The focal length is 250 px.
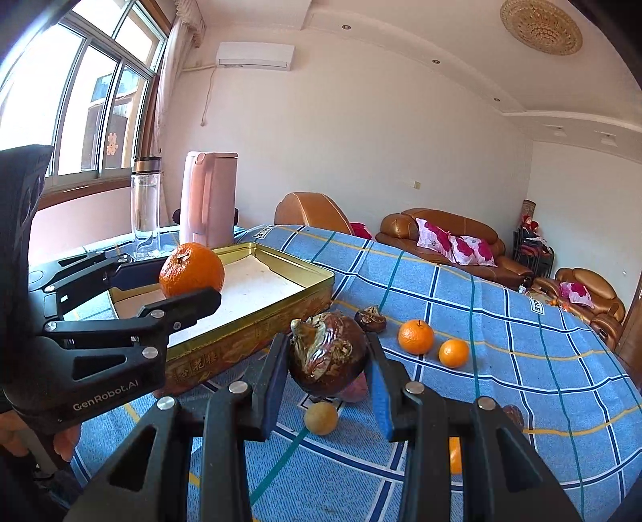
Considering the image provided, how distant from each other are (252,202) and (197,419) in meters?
2.61

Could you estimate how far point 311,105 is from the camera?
83.83 inches

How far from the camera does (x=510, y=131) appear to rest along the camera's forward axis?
260.6 cm

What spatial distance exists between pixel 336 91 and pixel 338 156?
77.7 cm

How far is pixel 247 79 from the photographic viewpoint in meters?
1.85

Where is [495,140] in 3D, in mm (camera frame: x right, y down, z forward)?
(2610, -2061, 2636)

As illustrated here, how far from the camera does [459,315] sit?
36.4 cm

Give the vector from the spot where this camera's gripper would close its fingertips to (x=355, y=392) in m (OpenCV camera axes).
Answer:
(0.025, 0.058, 0.057)

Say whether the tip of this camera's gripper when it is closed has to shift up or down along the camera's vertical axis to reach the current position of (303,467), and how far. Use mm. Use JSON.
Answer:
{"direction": "down", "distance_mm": 100}

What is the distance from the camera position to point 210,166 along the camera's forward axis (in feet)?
1.34

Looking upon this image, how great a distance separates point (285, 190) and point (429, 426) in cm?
261.4

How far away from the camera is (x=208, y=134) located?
2026mm

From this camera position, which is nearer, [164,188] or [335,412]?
[335,412]

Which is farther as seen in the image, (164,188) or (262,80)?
(164,188)

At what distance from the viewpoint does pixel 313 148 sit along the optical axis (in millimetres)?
2334

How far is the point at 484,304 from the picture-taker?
366 millimetres

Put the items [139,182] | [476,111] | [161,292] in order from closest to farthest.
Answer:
1. [161,292]
2. [139,182]
3. [476,111]

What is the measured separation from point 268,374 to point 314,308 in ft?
0.80

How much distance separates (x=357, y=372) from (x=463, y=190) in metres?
3.54

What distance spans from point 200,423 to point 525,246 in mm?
4155

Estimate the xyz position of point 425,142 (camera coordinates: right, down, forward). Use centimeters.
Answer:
(125.0, -163.7, 251.2)

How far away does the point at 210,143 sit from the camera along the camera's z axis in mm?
2073

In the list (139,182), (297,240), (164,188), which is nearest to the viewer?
(139,182)

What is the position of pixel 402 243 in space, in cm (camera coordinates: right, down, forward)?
(78.6, -33.3, 236.0)

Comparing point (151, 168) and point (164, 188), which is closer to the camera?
point (151, 168)

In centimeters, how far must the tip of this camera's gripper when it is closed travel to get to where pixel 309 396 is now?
10.4

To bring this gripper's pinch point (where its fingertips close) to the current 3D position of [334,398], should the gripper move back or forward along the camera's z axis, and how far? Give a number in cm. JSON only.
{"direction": "forward", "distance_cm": 7.8}
